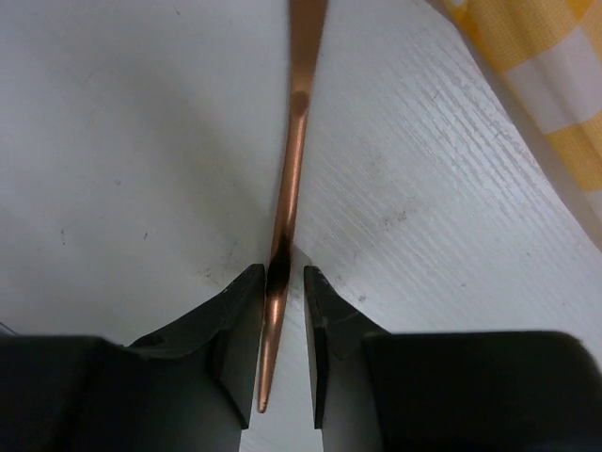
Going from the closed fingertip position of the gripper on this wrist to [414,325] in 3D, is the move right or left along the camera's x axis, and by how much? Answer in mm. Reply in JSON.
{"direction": "right", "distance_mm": 54}

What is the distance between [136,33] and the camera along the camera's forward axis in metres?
0.122

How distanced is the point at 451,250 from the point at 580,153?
0.053m

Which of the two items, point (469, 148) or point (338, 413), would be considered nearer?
point (338, 413)

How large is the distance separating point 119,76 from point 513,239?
15.8 centimetres

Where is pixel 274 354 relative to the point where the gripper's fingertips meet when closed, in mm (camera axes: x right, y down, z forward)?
(-7, 39, 14)

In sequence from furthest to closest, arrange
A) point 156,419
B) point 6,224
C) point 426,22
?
point 6,224 > point 426,22 > point 156,419

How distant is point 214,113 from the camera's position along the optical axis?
13.0 cm

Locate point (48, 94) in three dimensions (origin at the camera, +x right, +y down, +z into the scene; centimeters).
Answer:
(-9.1, -4.9, 13.0)

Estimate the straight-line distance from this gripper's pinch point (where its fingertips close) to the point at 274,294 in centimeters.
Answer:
1.2

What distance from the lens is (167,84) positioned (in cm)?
12.8

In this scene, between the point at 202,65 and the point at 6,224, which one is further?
the point at 6,224

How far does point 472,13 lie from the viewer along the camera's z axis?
10.9 centimetres

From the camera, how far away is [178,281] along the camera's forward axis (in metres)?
0.154

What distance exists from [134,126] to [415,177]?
4.10 inches

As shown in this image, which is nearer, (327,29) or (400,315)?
(327,29)

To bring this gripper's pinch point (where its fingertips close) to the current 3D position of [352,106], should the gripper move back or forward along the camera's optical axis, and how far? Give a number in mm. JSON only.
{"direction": "back", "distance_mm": 21}

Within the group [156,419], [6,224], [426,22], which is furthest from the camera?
[6,224]

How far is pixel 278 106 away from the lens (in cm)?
12.9

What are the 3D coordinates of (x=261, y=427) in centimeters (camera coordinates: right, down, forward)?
(-2.1, 9.7, 18.1)

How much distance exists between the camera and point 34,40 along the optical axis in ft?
0.407

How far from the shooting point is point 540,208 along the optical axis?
0.138 metres

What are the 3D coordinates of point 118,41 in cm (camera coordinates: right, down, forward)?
(-6.3, -6.4, 12.3)

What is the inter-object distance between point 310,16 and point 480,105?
0.065 metres

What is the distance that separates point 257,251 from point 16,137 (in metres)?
0.099

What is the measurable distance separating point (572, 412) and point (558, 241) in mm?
138

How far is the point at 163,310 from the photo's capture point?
0.159 meters
